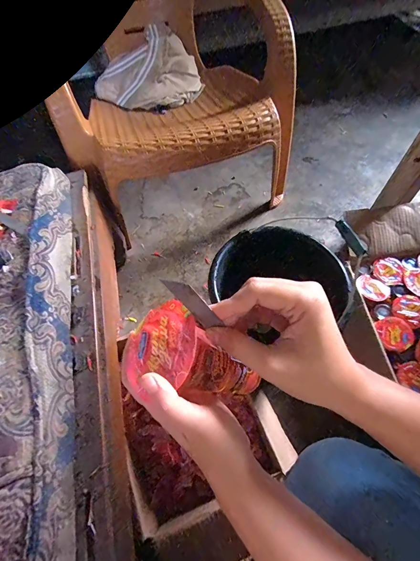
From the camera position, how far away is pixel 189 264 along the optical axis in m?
0.885

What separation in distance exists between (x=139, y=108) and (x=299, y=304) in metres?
0.838

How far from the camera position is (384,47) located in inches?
42.12

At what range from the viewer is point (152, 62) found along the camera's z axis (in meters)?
0.839

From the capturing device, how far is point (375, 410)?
0.646ft

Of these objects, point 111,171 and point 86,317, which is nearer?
point 86,317

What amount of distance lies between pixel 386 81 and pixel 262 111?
752 mm

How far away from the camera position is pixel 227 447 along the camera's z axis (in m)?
0.197

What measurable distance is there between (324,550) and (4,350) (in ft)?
1.403

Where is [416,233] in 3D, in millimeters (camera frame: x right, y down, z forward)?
(498, -113, 728)

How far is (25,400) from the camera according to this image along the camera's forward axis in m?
0.384

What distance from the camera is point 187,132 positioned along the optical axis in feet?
2.232

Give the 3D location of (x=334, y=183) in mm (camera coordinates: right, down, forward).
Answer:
(413, -321, 1006)

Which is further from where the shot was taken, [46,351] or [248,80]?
[248,80]

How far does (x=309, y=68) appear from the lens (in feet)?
3.702

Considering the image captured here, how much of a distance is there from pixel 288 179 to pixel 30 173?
2.517 feet

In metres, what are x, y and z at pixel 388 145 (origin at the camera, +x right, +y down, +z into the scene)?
(0.654, -0.494, 1.108)

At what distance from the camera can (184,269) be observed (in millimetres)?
879

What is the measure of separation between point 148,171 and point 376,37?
3.351 feet

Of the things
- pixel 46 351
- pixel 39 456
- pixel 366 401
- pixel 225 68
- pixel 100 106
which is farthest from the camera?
pixel 225 68

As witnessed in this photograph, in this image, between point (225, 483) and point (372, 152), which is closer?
point (225, 483)

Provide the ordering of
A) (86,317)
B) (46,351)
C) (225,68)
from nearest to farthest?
1. (46,351)
2. (86,317)
3. (225,68)

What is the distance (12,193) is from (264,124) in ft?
1.804
